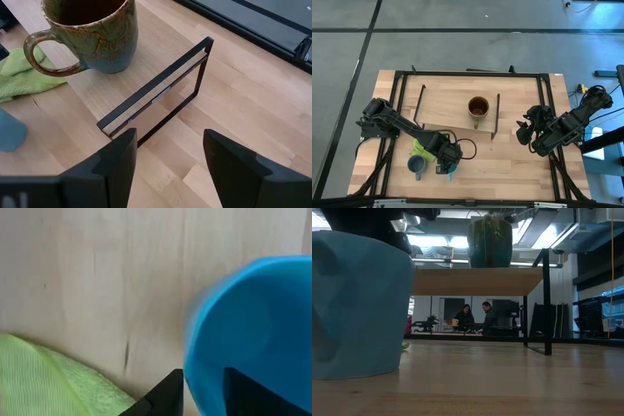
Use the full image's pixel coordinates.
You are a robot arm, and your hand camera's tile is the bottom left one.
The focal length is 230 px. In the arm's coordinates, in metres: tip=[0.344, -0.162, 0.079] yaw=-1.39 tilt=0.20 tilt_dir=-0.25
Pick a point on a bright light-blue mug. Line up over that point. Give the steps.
Bright light-blue mug: at (288, 342)
Going straight down, the gripper lands at: (182, 344)
Error right in the picture ≈ 0.065 m
Error up in the picture ≈ 0.010 m
Picture right, in the arm's axes = (cos(yaw), sin(yaw)) = (cos(-1.39), sin(-1.39)) = (0.180, -0.984)
Picture up, in the arm's axes = (-sin(yaw), cos(yaw)) = (0.984, 0.180)
Move = error right * picture right + error up * picture up = 0.065 * (0.180, -0.984) + 0.010 * (0.984, 0.180) = (0.022, -0.062) m
New position = tip + move = (0.344, -0.162) + (0.022, -0.062) = (0.366, -0.224) m
Length of the move = sqrt(0.022^2 + (-0.062)^2) = 0.066 m
Lined up before the move (within 0.02 m)? 0.066 >= 0.02, so no
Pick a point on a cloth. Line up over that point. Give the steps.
Cloth: at (56, 383)
Going straight down, the gripper lands at: (182, 344)
Error right in the picture ≈ -0.100 m
Error up in the picture ≈ -0.028 m
Picture right, in the arm's axes = (cos(yaw), sin(yaw)) = (cos(-1.39), sin(-1.39)) = (0.180, -0.984)
Picture up, in the arm's axes = (-sin(yaw), cos(yaw)) = (0.984, 0.180)
Move = error right * picture right + error up * picture up = -0.100 * (0.180, -0.984) + (-0.028) * (0.984, 0.180) = (-0.046, 0.093) m
New position = tip + move = (0.344, -0.162) + (-0.046, 0.093) = (0.298, -0.069) m
Length of the move = sqrt((-0.046)^2 + 0.093^2) = 0.104 m
Lined up before the move (within 0.02 m)? 0.104 >= 0.02, so no
